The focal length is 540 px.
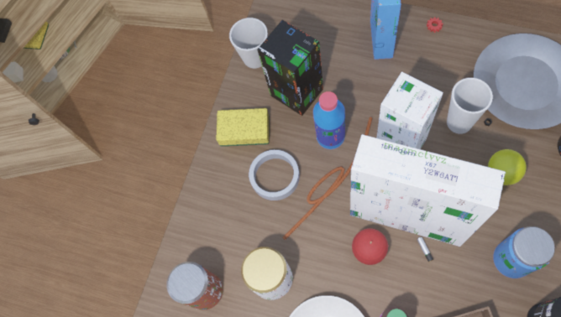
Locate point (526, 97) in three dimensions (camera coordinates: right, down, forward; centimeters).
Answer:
(47.8, -11.8, 103.3)

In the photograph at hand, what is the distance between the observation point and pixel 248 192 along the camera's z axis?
1035 millimetres

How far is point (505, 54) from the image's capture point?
1.065 meters

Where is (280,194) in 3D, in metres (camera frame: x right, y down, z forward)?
(0.001, 0.067, 1.001)

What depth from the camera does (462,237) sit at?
89.6 centimetres

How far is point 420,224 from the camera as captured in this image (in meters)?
0.902

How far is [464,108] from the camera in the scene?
3.363 ft

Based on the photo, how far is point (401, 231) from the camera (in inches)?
38.39

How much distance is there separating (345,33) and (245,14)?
0.972 meters

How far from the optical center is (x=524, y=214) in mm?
960

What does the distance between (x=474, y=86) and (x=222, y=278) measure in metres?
0.566

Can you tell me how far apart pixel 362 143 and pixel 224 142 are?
0.366 meters

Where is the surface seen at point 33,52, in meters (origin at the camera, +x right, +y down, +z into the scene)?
(-0.825, -0.355, 1.869)

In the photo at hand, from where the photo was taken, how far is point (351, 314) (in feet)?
3.011

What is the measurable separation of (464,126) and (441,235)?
0.210m

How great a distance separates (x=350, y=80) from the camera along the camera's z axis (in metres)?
1.093
